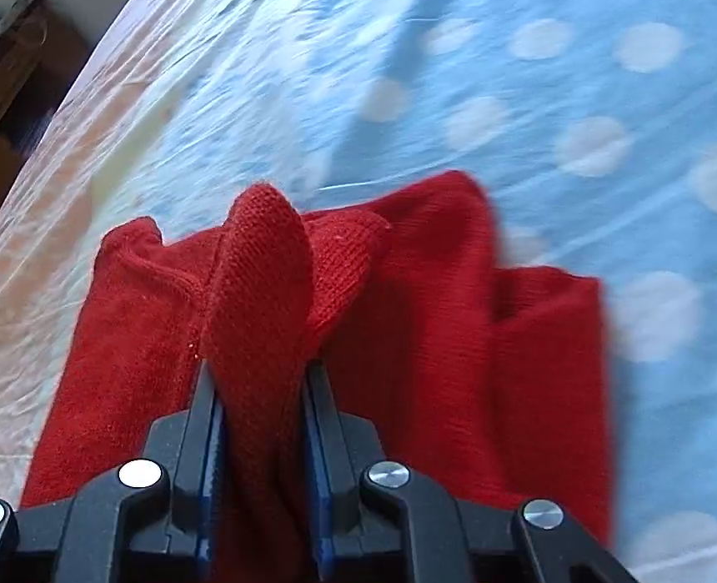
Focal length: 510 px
### For this image, determine the depth of the point at (x=665, y=442).
12.0 cm

### The point at (x=123, y=2) from the point at (x=665, y=442), distance?
240.8 cm

### Please report the distance between the lens and the point at (x=368, y=404).
14.2 cm

### The point at (x=123, y=2) further away than the point at (x=663, y=410)?
Yes

### How far back from the lens is the point at (x=641, y=430)?
12.6 cm

### The point at (x=649, y=515) is how far from the camera?
11.3 cm

### For this image, determine the depth of the point at (x=591, y=317).
14.5 cm

